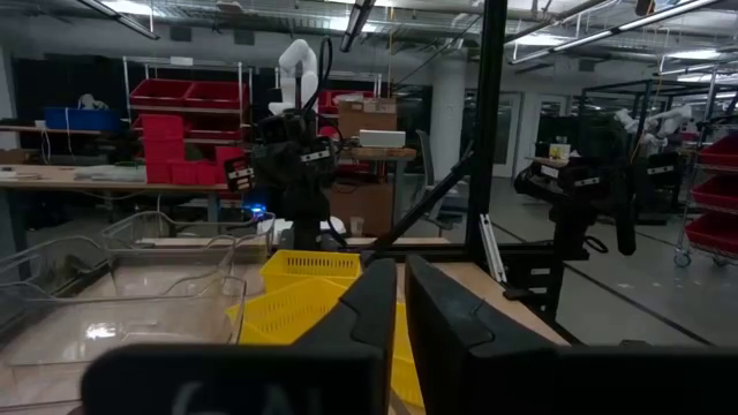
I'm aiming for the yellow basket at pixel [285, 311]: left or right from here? left
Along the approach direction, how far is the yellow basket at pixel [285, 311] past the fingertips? 317mm
